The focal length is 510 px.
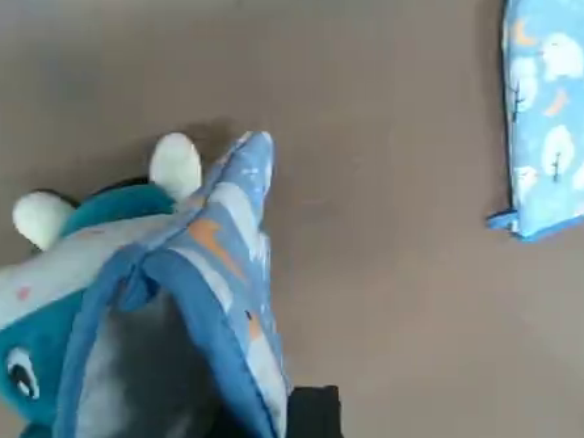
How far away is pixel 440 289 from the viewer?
20.30 inches

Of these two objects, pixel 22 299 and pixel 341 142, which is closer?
pixel 22 299

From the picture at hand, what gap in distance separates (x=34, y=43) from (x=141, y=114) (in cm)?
7.5

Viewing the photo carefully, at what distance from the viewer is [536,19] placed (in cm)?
39.4

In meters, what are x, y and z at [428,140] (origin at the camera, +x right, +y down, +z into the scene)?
(0.118, -0.067, 0.439)

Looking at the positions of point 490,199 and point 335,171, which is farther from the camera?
point 490,199

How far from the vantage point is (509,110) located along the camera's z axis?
17.06 inches

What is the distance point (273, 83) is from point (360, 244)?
0.166 m

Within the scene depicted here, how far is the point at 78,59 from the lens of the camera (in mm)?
342

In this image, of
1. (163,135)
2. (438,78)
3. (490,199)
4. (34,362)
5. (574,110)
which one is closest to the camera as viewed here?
(34,362)

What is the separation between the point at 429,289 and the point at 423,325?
0.152 ft

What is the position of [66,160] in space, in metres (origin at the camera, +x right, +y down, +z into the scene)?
(-0.157, -0.040, 0.365)

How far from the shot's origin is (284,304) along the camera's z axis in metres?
0.468

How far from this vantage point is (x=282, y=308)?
0.470m

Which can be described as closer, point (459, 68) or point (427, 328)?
point (459, 68)

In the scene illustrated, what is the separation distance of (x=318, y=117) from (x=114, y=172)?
0.158 m

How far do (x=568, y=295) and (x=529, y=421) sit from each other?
210 millimetres

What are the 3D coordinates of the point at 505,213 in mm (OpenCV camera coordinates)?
(211, -6, 492)

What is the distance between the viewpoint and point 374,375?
543mm

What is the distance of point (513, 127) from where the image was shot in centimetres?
43.9

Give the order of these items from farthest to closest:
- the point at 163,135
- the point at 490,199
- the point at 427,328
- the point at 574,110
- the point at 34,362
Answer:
the point at 427,328
the point at 490,199
the point at 574,110
the point at 163,135
the point at 34,362

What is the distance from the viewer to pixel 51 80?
342 millimetres

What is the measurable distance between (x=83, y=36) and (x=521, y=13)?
315mm
